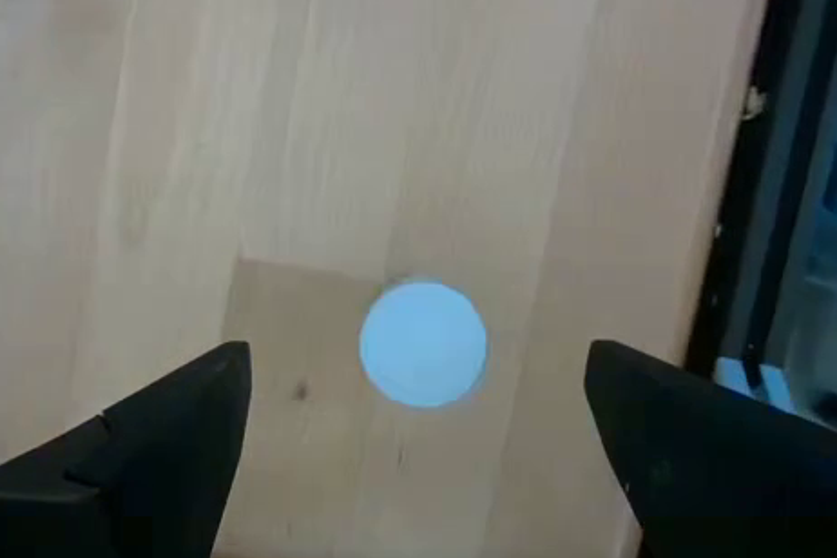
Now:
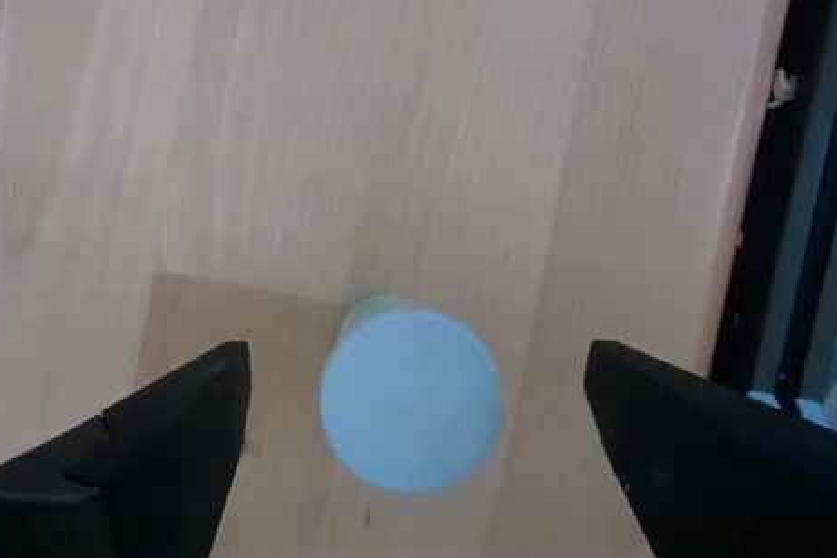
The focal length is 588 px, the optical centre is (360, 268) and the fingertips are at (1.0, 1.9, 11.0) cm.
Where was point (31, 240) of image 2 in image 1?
[144, 233]
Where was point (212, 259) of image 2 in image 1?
[281, 248]
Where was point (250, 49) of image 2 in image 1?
[310, 77]
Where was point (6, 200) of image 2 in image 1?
[124, 203]
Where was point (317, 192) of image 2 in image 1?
[362, 191]
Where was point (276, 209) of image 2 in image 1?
[330, 206]
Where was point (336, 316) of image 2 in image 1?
[374, 291]
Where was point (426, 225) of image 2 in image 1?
[449, 216]
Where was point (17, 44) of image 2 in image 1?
[132, 82]
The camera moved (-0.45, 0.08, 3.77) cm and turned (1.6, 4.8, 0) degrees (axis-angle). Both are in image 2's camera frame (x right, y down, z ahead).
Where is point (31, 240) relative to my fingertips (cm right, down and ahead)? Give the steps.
Same point in image 1: (144, 233)
Lens distortion: small
Without the rotation = (144, 233) rotated by (-1.6, -4.8, 0) degrees = (87, 249)
Parallax in x = 87 - 31 = 56 px
Pixels from centre = 87 - 360 = -273 px
Depth = (focal length · move right - pixels from centre · move ahead) / parallax = (588 · (-0.45) - (-273) · 3.77) / 56 = (-264.6 - (-1029.21)) / 56 = 764.61 / 56 = 13.7 cm
Right of the camera = (x - centre x) · depth / focal length = (31 - 360) · 13.7 / 588 = -7.7 cm
Down from the camera = (y - centre y) · depth / focal length = (240 - 268) · 13.7 / 588 = -0.7 cm
From the fingertips = (right, down, depth) - fingertips = (-7.7, -0.7, 13.7) - (1.0, 1.9, 11.0) = (-8.7, -2.6, 2.7) cm
Would the fingertips close on that exact spot? no
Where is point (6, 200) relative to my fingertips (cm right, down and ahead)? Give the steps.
Same point in image 1: (124, 203)
Lens distortion: small
Without the rotation = (124, 203) rotated by (-1.6, -4.8, 0) degrees = (65, 217)
Parallax in x = 65 - 6 = 59 px
Pixels from centre = 65 - 360 = -295 px
Depth = (focal length · move right - pixels from centre · move ahead) / parallax = (588 · (-0.45) - (-295) · 3.77) / 59 = (-264.6 - (-1112.15)) / 59 = 847.55 / 59 = 14.4 cm
Right of the camera = (x - centre x) · depth / focal length = (6 - 360) · 14.4 / 588 = -8.7 cm
Down from the camera = (y - centre y) · depth / focal length = (200 - 268) · 14.4 / 588 = -1.7 cm
From the fingertips = (right, down, depth) - fingertips = (-8.7, -1.7, 14.4) - (1.0, 1.9, 11.0) = (-9.7, -3.6, 3.4) cm
Would the fingertips close on that exact spot? no
